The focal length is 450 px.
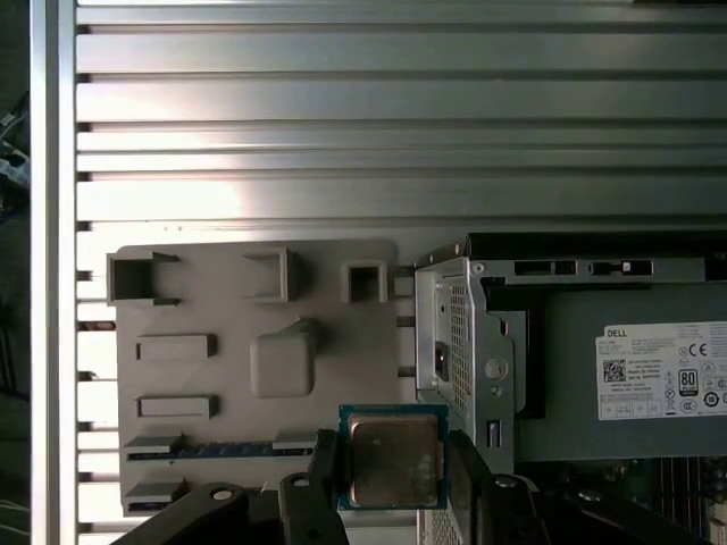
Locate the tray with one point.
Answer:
(251, 374)

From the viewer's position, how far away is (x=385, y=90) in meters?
0.362

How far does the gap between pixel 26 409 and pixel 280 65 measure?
1275mm

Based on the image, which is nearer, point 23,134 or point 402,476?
point 402,476

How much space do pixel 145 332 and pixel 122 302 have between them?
0.145 ft

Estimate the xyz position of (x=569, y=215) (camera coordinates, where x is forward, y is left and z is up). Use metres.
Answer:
(0.363, -0.167, 0.052)

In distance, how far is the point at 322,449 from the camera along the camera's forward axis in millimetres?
136

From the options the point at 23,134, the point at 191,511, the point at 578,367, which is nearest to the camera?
the point at 191,511

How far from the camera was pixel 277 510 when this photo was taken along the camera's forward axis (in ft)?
0.350

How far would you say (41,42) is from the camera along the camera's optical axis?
359mm

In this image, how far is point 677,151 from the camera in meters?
0.366

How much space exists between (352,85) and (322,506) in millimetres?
335

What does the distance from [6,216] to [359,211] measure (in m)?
1.190

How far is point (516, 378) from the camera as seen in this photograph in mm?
187

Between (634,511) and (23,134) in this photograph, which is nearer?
(634,511)

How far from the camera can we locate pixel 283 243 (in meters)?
0.354

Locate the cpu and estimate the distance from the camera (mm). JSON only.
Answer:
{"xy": [392, 460], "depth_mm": 152}

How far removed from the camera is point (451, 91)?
36.3 cm

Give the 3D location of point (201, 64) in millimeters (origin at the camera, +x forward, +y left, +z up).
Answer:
(360, 131, 174)
